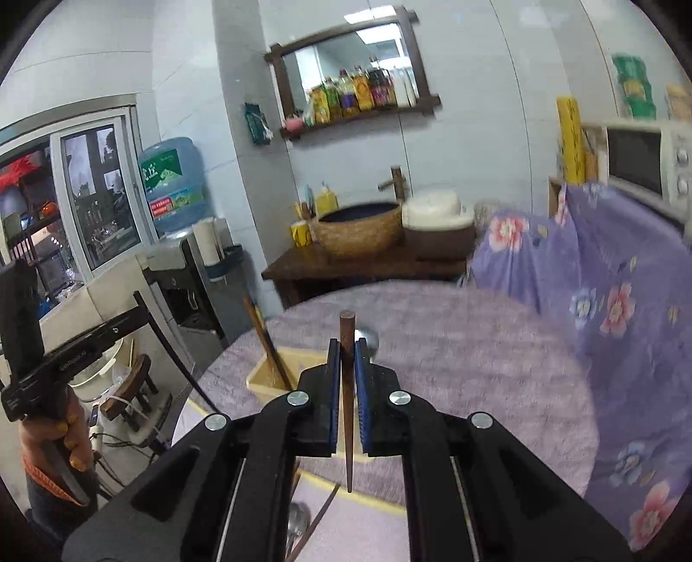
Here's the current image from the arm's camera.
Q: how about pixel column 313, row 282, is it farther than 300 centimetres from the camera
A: No.
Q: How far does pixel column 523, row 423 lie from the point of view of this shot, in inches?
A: 11.0 inches.
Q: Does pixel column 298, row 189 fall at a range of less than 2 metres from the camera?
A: Yes.
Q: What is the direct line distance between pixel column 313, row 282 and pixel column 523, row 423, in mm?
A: 1011 millimetres.
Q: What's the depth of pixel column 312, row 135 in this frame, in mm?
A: 1178 millimetres.
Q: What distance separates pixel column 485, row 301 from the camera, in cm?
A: 55.9 centimetres.
